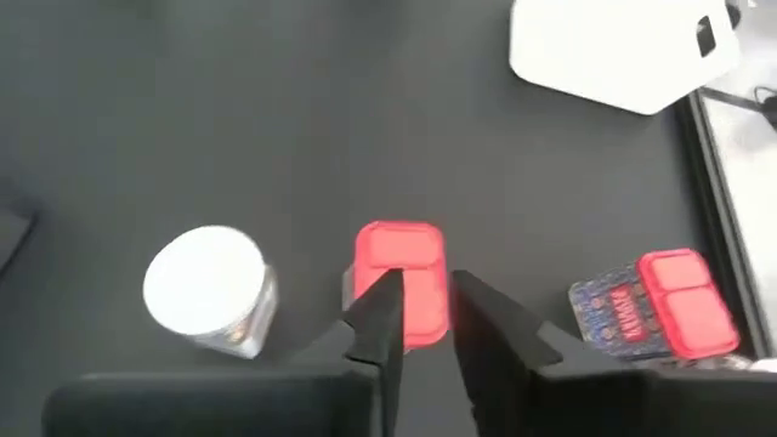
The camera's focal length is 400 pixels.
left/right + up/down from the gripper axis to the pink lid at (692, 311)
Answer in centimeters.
Right by 17.4 cm, down by 8.1 cm
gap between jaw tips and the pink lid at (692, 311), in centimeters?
~22.1 cm
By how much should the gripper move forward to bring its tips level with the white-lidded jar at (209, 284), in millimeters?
~53 mm
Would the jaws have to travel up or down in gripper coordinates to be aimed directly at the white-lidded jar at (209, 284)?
Down
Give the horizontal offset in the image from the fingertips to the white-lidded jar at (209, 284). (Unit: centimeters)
Left by 8.8 cm
